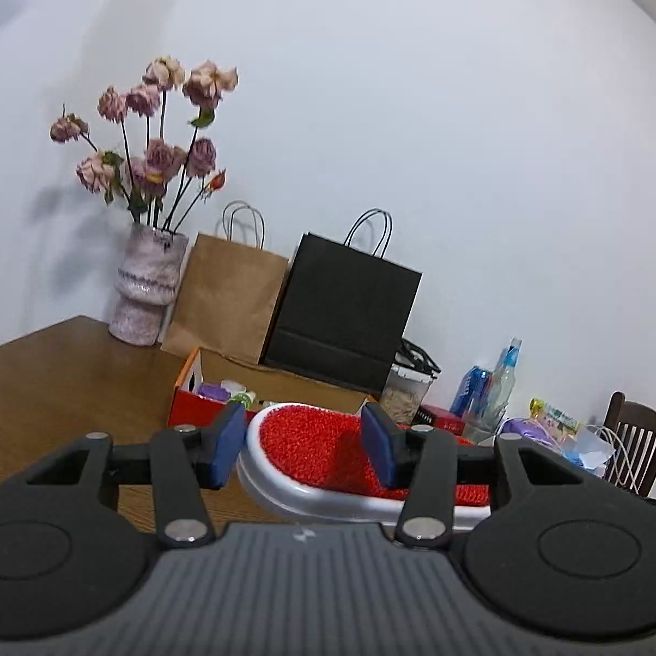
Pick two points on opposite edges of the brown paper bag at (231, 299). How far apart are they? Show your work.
Actual size ~ 20.7 cm
Opposite edges: (181, 284), (273, 312)
Size in pixels = sqrt((273 - 181)**2 + (312 - 284)**2) = 96 px
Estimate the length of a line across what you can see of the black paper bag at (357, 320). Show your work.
Actual size ~ 25.8 cm
Opposite edges: (281, 296), (401, 335)
Size in pixels = sqrt((401 - 281)**2 + (335 - 296)**2) = 126 px
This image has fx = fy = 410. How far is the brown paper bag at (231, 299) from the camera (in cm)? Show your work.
Distance = focal length * actual size / size in pixels = 410 * 20.7 / 96 = 88.4 cm
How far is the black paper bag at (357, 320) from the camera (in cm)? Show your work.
Distance = focal length * actual size / size in pixels = 410 * 25.8 / 126 = 84.0 cm
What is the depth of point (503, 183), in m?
0.923
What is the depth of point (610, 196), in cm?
95.6
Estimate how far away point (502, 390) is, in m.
0.930
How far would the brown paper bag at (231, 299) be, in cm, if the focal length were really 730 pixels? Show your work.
Distance = focal length * actual size / size in pixels = 730 * 20.7 / 96 = 157.4 cm
